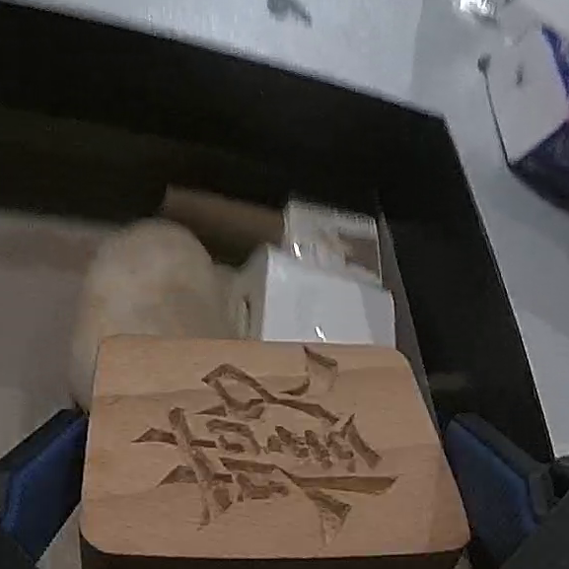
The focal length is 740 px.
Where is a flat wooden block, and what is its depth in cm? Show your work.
Position in the image: (272, 462)
Endpoints: (84, 464), (448, 471)
Size in the image = sqrt((448 - 84)**2 + (471 - 464)**2) = 364 px
True size ~ 6.4 cm
Distance from the camera = focal length * true size / size in the image = 740 * 6.4 / 364 = 13.0 cm
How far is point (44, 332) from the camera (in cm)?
21.4
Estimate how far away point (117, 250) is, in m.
0.210
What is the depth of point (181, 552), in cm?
10.9
